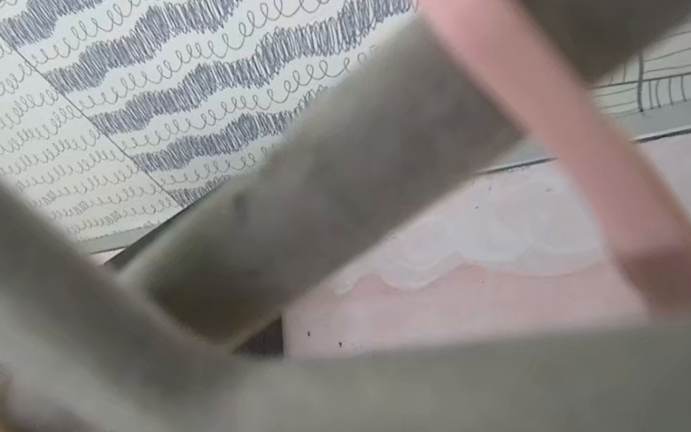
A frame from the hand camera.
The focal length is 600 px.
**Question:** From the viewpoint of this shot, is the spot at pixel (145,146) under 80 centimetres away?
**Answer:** Yes

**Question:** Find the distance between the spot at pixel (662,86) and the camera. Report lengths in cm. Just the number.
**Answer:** 38.5

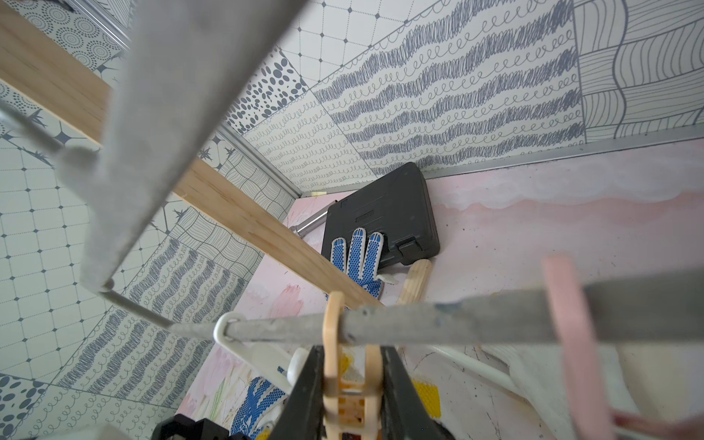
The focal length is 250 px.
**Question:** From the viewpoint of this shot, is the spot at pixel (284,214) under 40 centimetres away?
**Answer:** No

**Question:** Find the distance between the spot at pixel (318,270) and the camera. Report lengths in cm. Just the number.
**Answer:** 25.3

